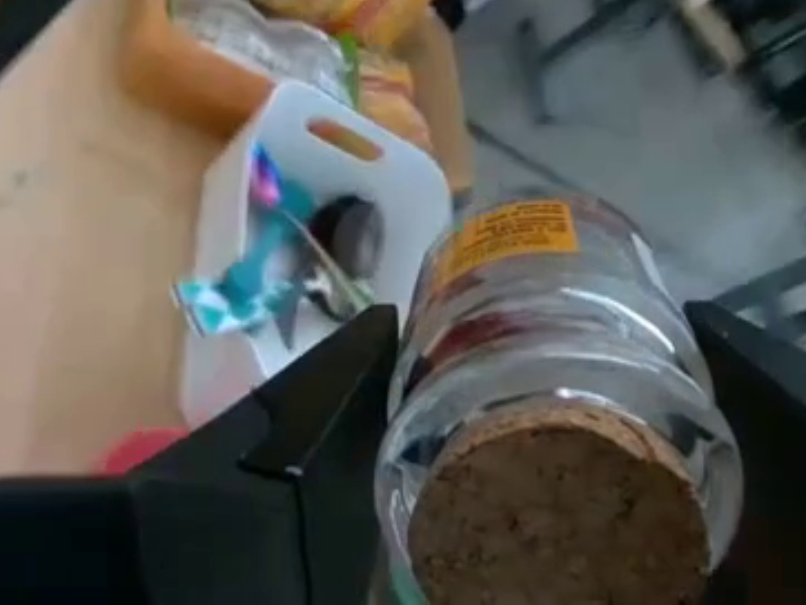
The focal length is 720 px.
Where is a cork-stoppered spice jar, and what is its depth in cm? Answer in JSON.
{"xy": [559, 474], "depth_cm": 6.4}
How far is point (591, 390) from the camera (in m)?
0.069
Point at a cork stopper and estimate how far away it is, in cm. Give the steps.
Location: (555, 519)
Opposite edges: (417, 503), (698, 503)
Size in pixels = 698 - 417 = 281 px
Actual size ~ 2.5 cm
Depth = focal length * actual size / size in pixels = 720 * 2.5 / 281 = 6.4 cm
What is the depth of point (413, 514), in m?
0.065
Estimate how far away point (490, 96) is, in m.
2.785
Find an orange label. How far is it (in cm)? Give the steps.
Location: (524, 227)
Opposite edges: (441, 254), (570, 221)
Size in pixels = sqrt((570 - 441)**2 + (254 - 221)**2) = 133 px
Actual size ~ 1.8 cm
Depth = focal length * actual size / size in pixels = 720 * 1.8 / 133 = 9.7 cm
